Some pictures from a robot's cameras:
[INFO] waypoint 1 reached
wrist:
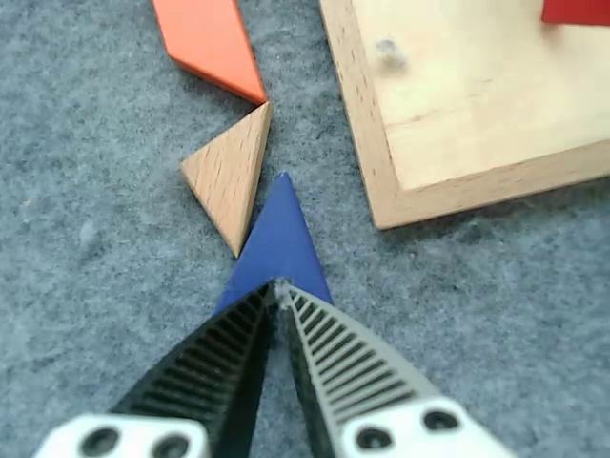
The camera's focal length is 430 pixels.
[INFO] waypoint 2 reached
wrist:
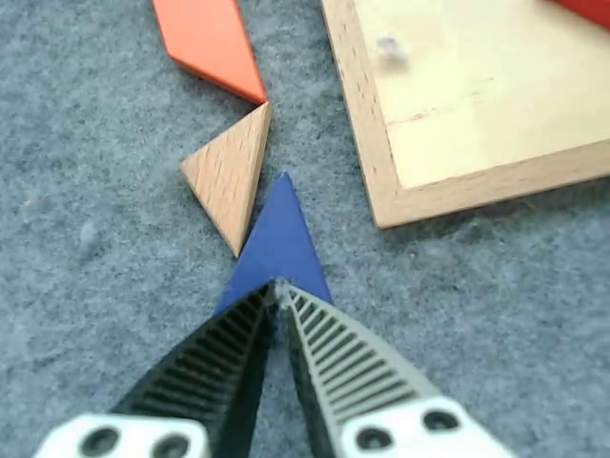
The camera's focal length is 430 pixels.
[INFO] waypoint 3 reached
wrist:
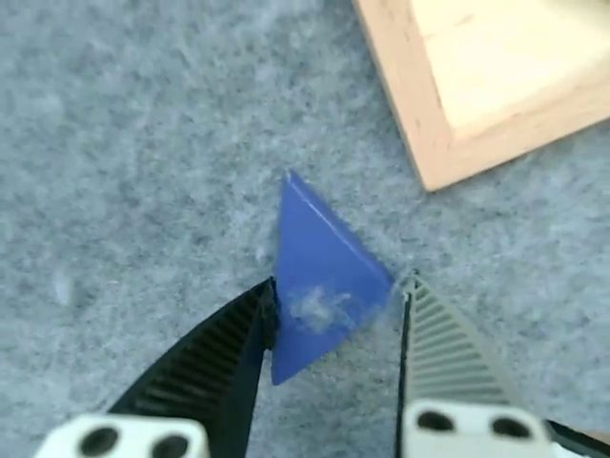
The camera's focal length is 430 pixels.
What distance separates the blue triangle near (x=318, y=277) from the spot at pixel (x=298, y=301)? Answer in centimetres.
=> 0.9
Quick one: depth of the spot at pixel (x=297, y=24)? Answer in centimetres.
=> 9.2
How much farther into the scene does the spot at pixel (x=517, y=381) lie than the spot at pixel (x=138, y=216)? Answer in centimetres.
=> 2.7
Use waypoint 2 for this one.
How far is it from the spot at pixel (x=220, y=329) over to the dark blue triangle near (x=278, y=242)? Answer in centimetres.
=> 3.3
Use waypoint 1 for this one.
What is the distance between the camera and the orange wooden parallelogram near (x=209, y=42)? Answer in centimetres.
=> 13.4
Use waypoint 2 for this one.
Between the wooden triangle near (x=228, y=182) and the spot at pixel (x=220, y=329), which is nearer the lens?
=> spot at pixel (x=220, y=329)
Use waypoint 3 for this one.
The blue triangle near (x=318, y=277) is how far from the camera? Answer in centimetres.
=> 11.1
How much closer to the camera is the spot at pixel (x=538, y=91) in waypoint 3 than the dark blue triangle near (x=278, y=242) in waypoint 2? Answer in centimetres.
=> 3.1
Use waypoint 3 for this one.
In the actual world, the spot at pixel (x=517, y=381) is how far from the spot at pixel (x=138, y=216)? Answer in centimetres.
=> 12.6
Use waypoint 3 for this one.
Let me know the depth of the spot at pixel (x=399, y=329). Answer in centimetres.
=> 13.0
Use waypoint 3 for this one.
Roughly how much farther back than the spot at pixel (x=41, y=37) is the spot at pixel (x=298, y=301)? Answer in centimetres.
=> 2.2
